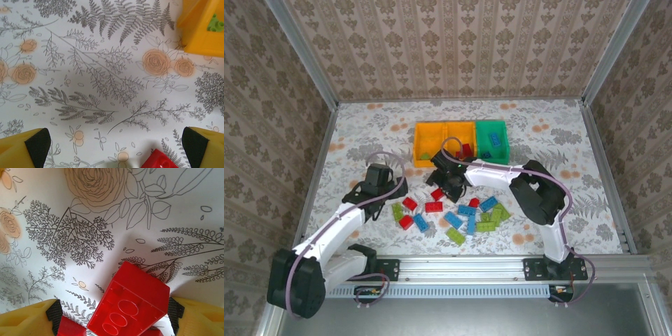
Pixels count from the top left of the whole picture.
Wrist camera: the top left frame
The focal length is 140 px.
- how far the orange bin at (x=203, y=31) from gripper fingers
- 147 mm.
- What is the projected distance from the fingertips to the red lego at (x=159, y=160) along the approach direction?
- 25 mm.
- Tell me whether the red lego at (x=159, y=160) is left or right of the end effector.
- Right.
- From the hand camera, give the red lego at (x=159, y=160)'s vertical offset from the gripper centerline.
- 65 mm down.
